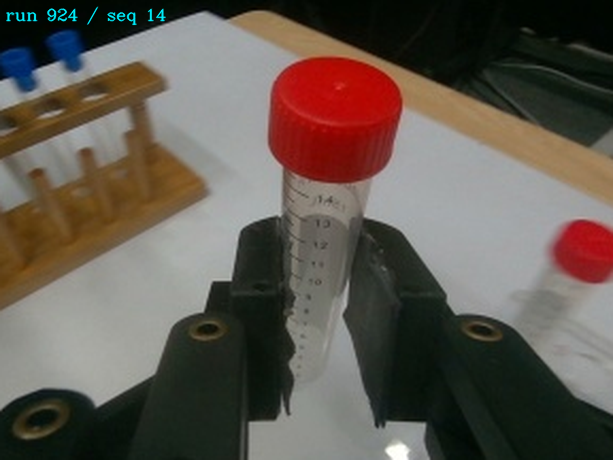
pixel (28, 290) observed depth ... 27.5 cm
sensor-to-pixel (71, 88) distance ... 28.7 cm
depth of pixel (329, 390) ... 24.8 cm
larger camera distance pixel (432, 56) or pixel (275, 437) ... pixel (432, 56)
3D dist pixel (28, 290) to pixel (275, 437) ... 17.7 cm
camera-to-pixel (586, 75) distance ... 178.6 cm
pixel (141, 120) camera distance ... 32.1 cm
